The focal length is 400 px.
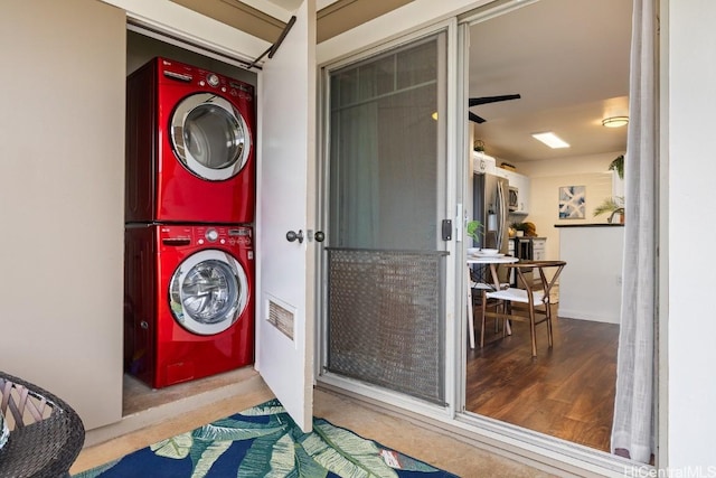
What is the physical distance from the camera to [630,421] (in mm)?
1533

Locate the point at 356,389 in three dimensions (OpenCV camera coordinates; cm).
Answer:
(-1, 89, 235)

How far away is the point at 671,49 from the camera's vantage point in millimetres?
1362

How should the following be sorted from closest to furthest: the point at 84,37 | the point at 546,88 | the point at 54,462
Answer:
the point at 54,462 < the point at 84,37 < the point at 546,88

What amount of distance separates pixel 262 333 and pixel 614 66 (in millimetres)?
3423

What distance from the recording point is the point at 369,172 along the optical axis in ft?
7.64

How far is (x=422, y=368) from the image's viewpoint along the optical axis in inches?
81.9

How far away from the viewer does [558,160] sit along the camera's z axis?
23.8 feet

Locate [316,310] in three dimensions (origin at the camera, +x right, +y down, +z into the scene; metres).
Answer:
(-0.27, 0.46, 2.56)

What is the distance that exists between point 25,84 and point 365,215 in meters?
1.66

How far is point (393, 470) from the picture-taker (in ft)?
5.34

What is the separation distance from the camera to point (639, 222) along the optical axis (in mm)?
1505

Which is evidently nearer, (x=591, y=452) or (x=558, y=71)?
(x=591, y=452)

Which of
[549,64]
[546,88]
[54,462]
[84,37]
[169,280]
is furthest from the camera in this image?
[546,88]

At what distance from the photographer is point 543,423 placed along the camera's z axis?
202 centimetres

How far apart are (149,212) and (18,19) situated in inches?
39.0

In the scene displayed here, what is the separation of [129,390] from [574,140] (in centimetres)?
630

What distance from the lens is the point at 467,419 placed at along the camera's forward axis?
1.92m

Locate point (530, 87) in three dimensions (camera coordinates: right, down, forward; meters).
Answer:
(1.65, -1.44, 3.78)

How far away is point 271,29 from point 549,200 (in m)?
6.30

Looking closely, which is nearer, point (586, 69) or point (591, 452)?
point (591, 452)

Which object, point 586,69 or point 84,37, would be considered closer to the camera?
point 84,37

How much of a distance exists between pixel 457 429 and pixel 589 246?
364 cm
